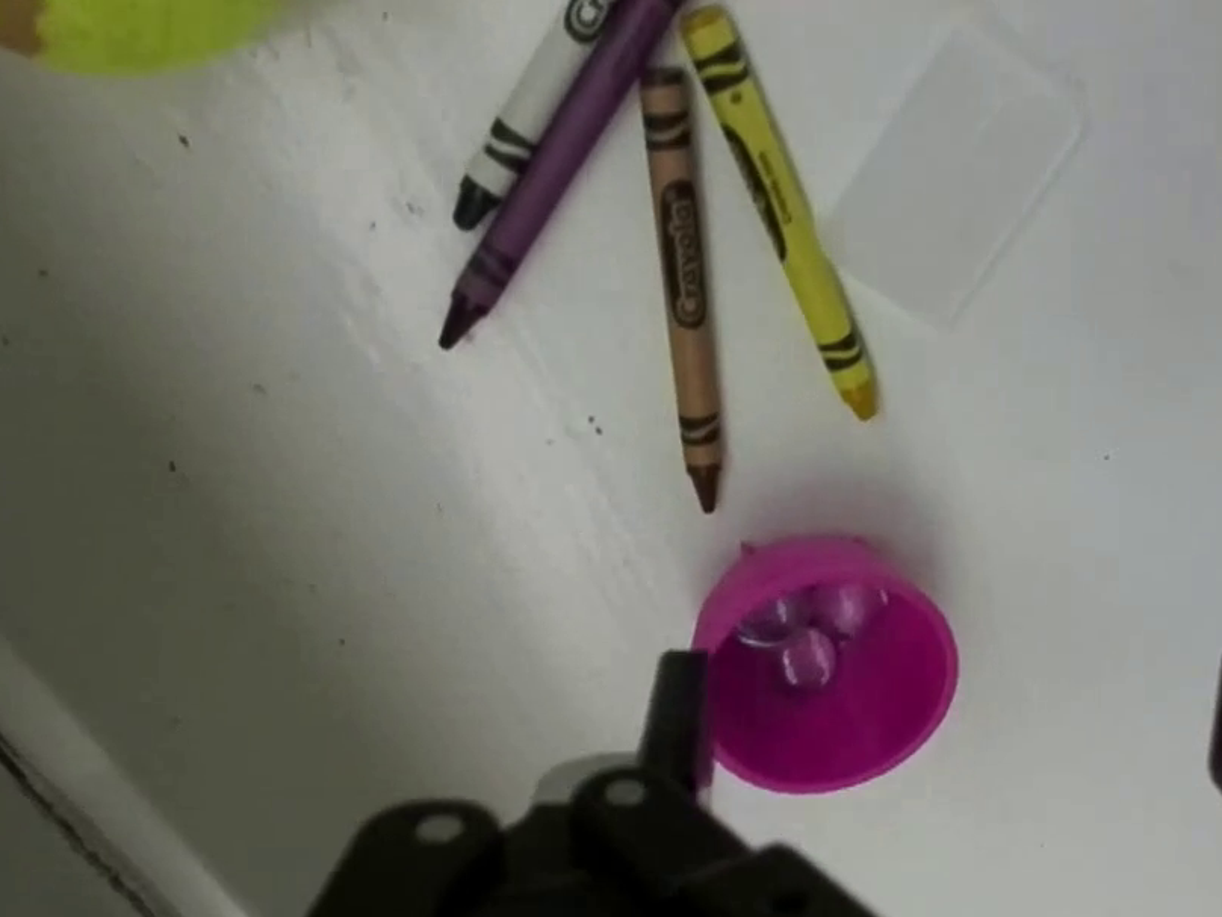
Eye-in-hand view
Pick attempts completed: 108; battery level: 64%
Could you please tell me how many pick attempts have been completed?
108 pick attempts
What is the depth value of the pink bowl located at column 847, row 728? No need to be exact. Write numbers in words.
twenty-six centimetres
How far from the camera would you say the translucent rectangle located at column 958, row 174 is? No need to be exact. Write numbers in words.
twenty-two centimetres
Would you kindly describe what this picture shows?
A gripper is above a white surface holding several crayons, a pink cup-like container with shiny clear round objects inside, and a translucent rectangular item.
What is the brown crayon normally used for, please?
Drawing and colouring
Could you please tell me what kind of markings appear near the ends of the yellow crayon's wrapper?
Black wavy bands
